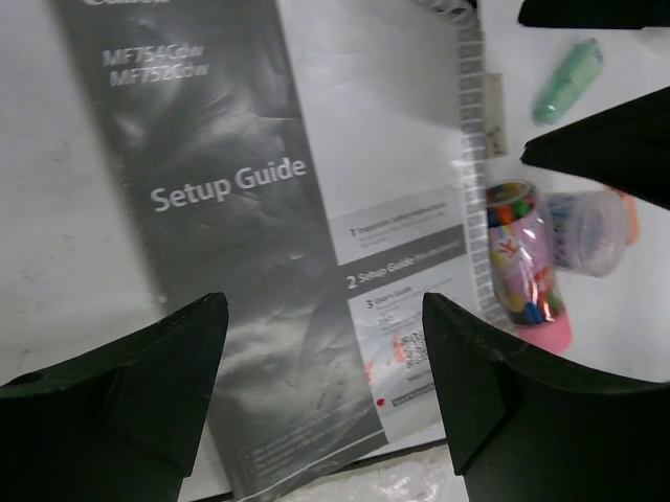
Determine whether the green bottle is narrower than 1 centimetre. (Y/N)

N.

